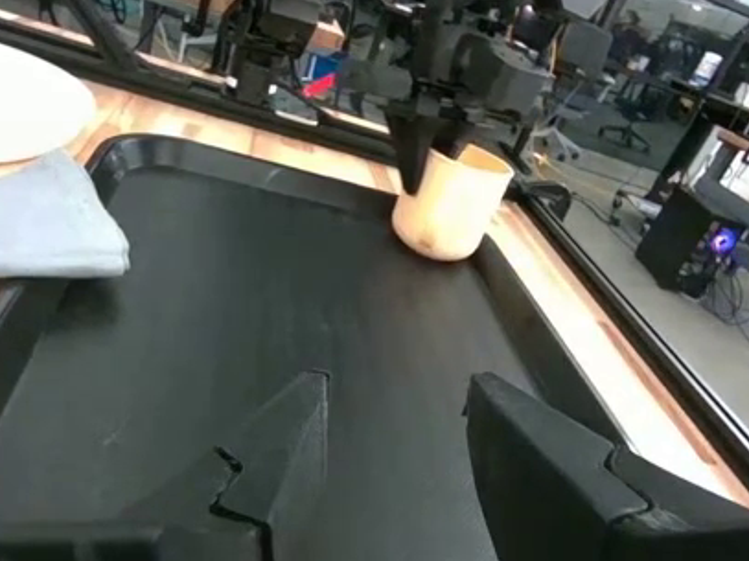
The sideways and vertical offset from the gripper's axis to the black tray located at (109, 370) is 0.134 m left and 0.080 m down.
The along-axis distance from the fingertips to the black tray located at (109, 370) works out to 0.173 m.
